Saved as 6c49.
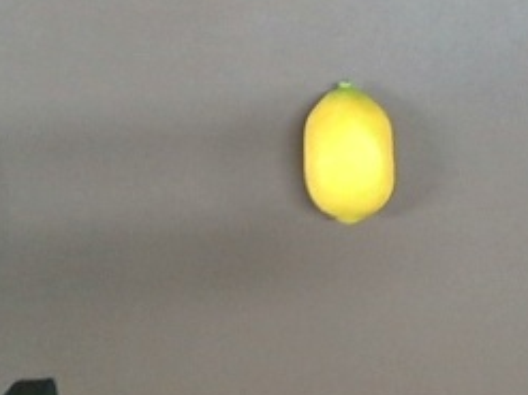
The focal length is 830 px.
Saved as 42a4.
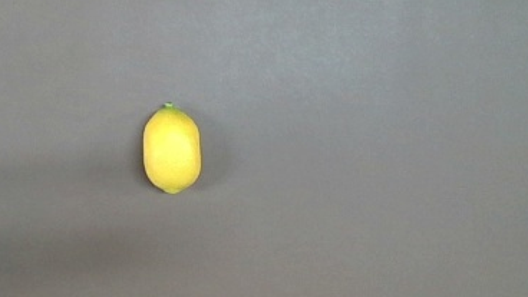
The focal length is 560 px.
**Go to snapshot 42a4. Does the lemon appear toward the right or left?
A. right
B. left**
B

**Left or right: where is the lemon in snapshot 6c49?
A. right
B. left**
A

